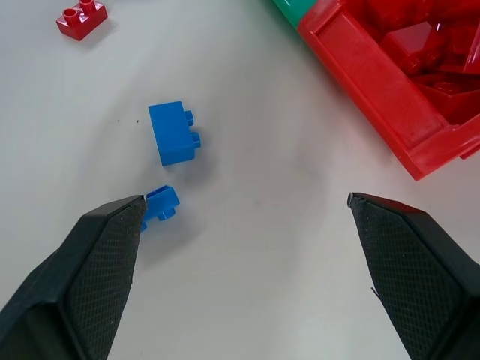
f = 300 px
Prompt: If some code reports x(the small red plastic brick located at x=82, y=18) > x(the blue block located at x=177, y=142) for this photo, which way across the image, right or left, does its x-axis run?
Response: Left

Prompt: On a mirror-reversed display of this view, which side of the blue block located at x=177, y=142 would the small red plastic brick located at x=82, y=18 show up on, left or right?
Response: Right

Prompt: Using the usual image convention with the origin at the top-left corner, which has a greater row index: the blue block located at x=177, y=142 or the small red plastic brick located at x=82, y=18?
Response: The blue block

